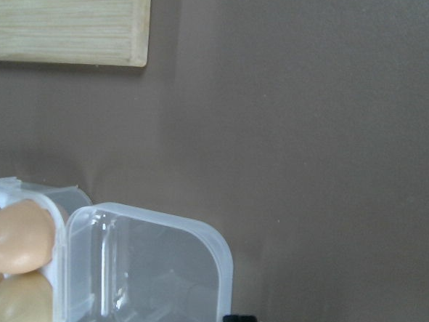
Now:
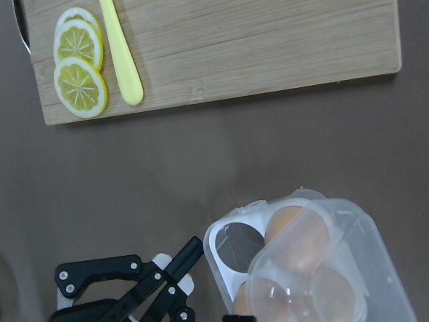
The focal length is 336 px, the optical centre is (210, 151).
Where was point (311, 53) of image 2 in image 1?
[61, 25]
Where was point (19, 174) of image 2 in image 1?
out of view
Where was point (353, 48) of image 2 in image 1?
[96, 28]
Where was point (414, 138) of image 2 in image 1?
[151, 141]
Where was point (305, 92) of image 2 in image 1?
[68, 70]
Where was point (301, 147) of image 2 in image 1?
[57, 130]
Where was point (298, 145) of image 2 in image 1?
[55, 127]
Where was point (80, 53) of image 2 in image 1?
out of view
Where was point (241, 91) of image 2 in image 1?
out of view
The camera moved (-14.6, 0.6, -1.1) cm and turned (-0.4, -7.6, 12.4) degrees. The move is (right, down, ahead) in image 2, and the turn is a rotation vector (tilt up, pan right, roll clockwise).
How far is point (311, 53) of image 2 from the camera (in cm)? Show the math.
Match in image 1: (61, 25)
Lens distortion: small
Without the rotation = (61, 25) rotated by (0.4, 7.6, -12.4) degrees = (89, 58)
Disparity in x = 89 - 311 = -222 px
Pixels from centre = 89 - 210 = -121 px
Depth = (focal length × move right - pixels from centre × move ahead) / disparity = (336 × (-14.6) - (-121) × (-1.1)) / (-222) = (-4905.6 - 133.1) / (-222) = -5038.7 / (-222) = 22.7 cm
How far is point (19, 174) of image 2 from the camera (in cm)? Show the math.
Match in image 1: out of view, so can't triangulate
Depth by eye ≈ 41.4 cm
